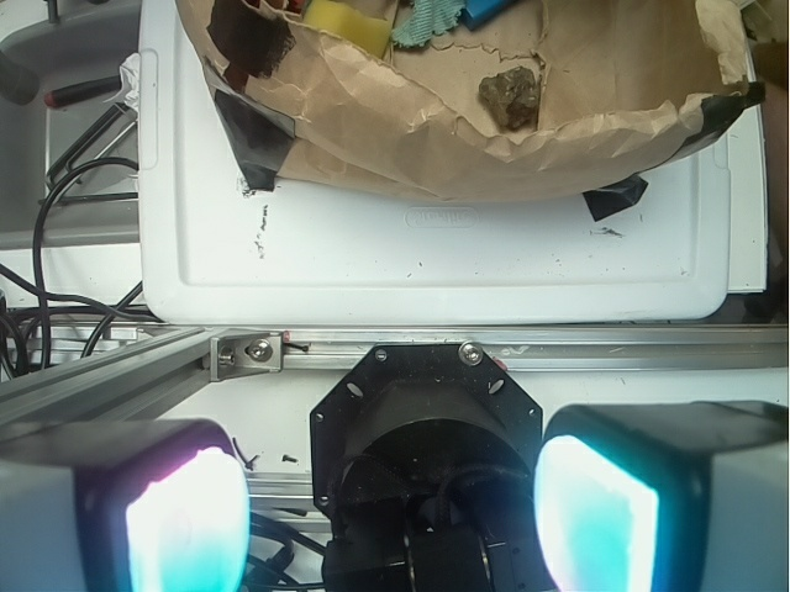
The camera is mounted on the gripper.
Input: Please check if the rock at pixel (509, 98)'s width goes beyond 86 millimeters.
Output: no
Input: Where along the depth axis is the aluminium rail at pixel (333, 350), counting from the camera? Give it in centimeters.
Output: It's about 28.0 centimeters away.
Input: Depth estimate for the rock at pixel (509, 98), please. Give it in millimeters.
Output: The rock at pixel (509, 98) sits about 258 millimeters away.
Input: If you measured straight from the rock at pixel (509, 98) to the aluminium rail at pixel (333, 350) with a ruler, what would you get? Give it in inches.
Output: 8.0 inches or so.
